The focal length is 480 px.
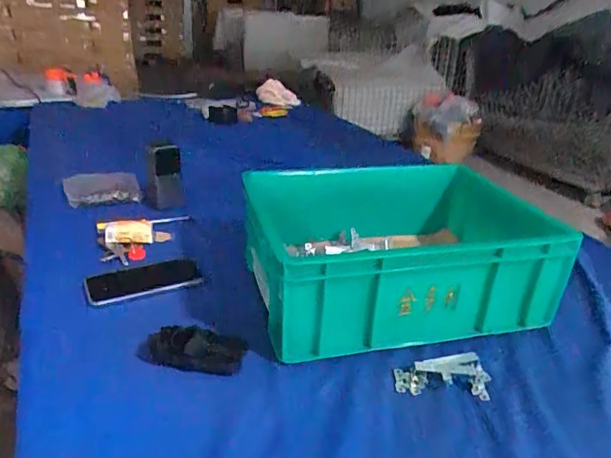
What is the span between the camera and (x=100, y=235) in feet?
2.78

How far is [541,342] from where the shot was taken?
2.172ft

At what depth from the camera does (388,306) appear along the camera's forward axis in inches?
23.40

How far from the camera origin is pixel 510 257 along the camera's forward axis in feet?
1.98

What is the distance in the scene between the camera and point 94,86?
166.5cm

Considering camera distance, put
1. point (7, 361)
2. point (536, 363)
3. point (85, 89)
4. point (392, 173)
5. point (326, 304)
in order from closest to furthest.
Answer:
point (326, 304), point (536, 363), point (392, 173), point (7, 361), point (85, 89)

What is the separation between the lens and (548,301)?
2.175 feet

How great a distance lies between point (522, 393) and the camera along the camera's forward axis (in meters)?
0.58

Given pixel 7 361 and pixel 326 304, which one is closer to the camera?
pixel 326 304

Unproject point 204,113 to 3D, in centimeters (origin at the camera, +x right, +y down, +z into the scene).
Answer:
(-35.0, -40.1, 167.9)

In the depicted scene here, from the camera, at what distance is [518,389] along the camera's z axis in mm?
586

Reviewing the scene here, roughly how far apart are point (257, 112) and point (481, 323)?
1244 mm

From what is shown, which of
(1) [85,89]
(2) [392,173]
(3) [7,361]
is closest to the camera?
(2) [392,173]

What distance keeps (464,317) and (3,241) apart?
52.97 inches

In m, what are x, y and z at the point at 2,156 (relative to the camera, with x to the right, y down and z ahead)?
(-0.892, -0.212, 1.421)

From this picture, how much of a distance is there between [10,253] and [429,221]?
47.96 inches

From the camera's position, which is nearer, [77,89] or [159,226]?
[159,226]

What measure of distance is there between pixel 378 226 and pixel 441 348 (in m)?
0.32

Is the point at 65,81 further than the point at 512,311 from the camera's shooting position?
Yes

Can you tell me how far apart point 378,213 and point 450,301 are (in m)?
0.29

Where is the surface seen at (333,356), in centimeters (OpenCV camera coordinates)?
(3.5, 15.9, 59.9)

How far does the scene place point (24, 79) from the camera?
1893mm

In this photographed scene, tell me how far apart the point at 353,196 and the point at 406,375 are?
0.36 metres
